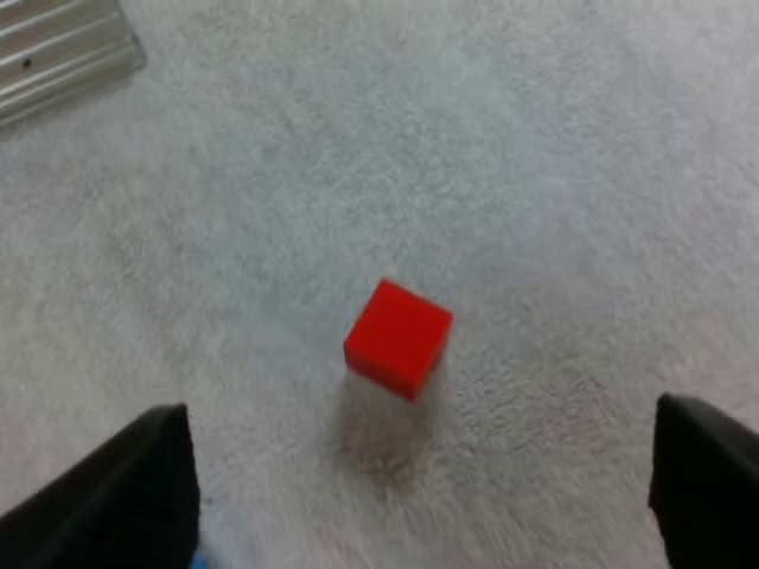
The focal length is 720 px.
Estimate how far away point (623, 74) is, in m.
0.429
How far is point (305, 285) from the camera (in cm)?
37.8
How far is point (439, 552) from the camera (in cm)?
33.1
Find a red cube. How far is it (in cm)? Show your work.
Pixel: (400, 336)
Endpoints: (357, 318), (437, 359)
Span in the image = sqrt((437 - 357)**2 + (359 - 318)**2) = 90 px
Real span ~ 4.1 cm
Distance = focal length * real span / span in the image = 720 * 4.1 / 90 = 32.8 cm
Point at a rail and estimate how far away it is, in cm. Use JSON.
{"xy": [59, 49], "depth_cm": 41.9}
